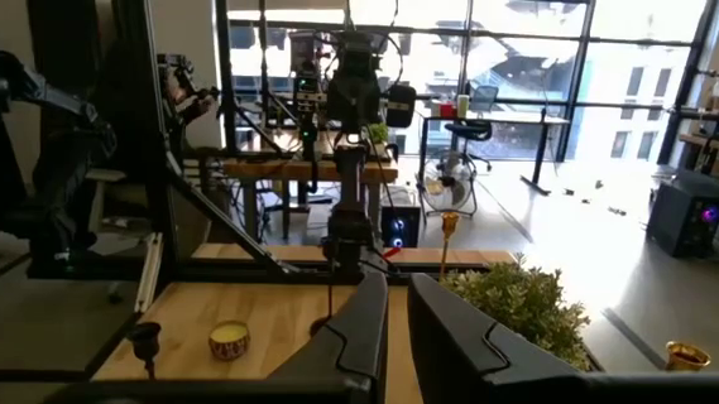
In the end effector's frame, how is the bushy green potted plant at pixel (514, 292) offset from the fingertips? right: 15.0 cm / down: 16.6 cm / forward: 29.3 cm
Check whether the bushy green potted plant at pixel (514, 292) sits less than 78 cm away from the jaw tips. yes
